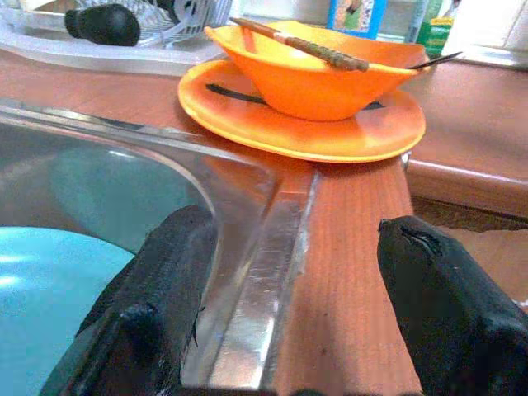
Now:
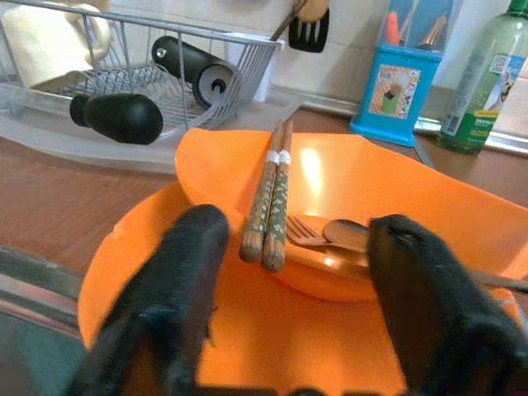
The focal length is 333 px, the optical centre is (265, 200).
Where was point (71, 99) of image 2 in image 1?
[64, 15]
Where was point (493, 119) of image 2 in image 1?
[448, 26]
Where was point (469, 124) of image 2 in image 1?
[426, 33]
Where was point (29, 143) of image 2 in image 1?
[34, 50]
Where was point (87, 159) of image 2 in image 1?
[82, 61]
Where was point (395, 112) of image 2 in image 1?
[357, 26]
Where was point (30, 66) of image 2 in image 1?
out of view
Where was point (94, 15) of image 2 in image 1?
out of view
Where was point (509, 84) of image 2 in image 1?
out of view
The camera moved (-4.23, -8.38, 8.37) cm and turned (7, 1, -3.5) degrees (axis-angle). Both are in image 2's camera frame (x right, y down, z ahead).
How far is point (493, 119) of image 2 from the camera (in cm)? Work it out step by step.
In image 1: (448, 26)
Lens distortion: small
Without the rotation = (448, 26) rotated by (-7, -1, 3.5) degrees = (440, 87)
Disparity in x = 440 - 493 = -53 px
Pixels from centre = 440 - 265 = 175 px
Depth = (focal length · move right - pixels from centre · move ahead) / disparity = (333 · (-4.23) - 175 · 8.37) / (-53) = (-1408.59 - 1464.75) / (-53) = -2873.34 / (-53) = 54.2 cm
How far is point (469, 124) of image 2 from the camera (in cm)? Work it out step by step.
In image 1: (426, 33)
Lens distortion: small
Without the rotation = (426, 33) rotated by (-7, -1, 3.5) degrees = (419, 91)
Disparity in x = 419 - 469 = -50 px
Pixels from centre = 419 - 265 = 154 px
Depth = (focal length · move right - pixels from centre · move ahead) / disparity = (333 · (-4.23) - 154 · 8.37) / (-50) = (-1408.59 - 1288.98) / (-50) = -2697.57 / (-50) = 54.0 cm
